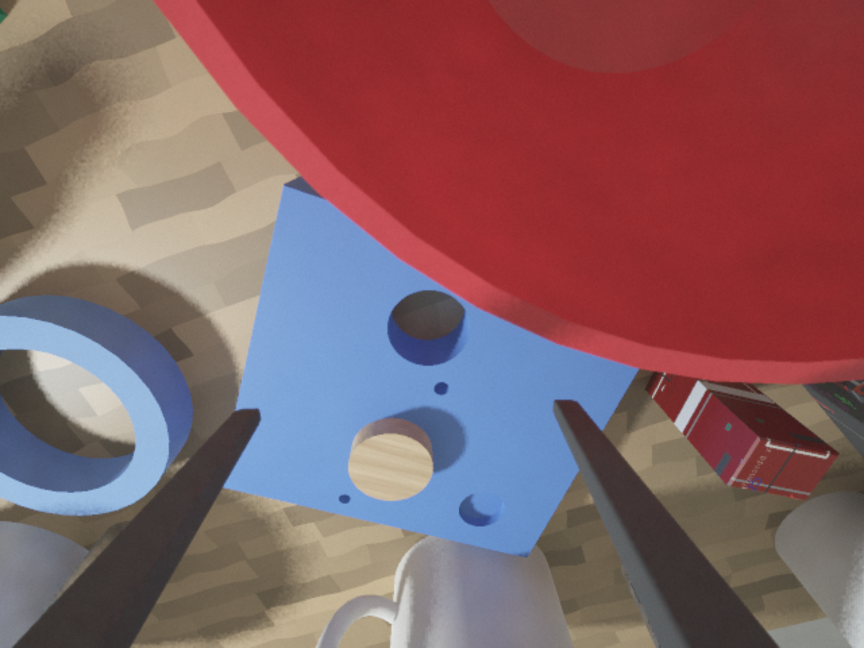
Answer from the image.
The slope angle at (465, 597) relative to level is 89 deg.
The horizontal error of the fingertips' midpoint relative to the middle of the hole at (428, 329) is 1.0 cm.
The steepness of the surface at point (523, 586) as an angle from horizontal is 89 deg.
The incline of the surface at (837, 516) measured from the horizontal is 88 deg.
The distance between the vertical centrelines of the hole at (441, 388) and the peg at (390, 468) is 4.0 cm.
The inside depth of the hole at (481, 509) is 0.5 cm.
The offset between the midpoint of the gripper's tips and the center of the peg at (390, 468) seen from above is 6.9 cm.
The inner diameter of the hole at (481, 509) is 2.3 cm.
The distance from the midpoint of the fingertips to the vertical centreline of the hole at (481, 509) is 11.0 cm.
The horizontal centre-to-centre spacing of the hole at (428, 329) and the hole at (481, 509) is 10.1 cm.
